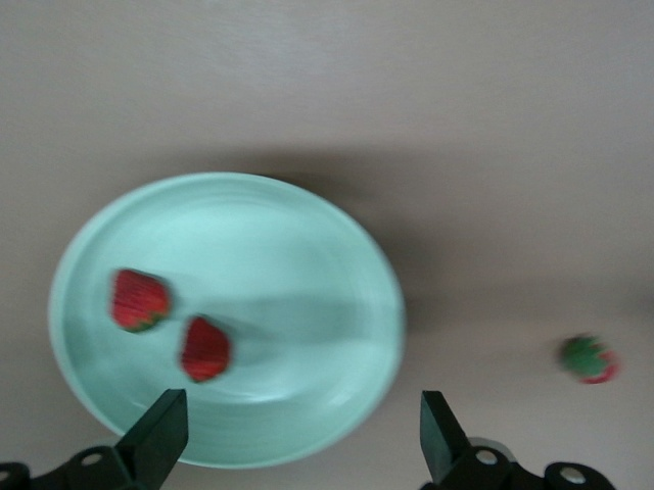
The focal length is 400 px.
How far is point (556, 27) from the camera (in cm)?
21.7
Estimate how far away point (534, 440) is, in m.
0.319
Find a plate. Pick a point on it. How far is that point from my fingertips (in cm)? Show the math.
Where the fingertips would meet: at (305, 399), depth ≈ 16.4 cm
Plate: at (276, 265), depth ≈ 24.3 cm
Forward = object depth - fingertip depth = 24.3 - 16.4 = 7.9 cm
Right of the fingertips ≈ -2.3 cm
Down from the fingertips ≈ -5.2 cm
Straight-line distance = √(forward² + right² + down²) = √(7.9² + (-2.3)² + (-5.2)²) = 9.7 cm
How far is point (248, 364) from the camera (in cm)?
26.4
